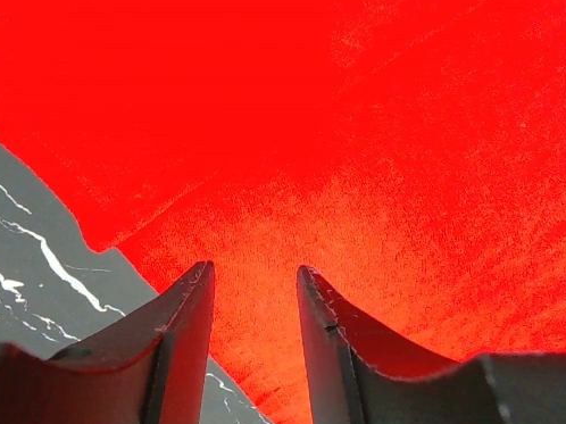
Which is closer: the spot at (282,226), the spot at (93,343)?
the spot at (93,343)
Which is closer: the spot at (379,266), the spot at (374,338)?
the spot at (374,338)
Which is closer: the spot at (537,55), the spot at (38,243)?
the spot at (537,55)
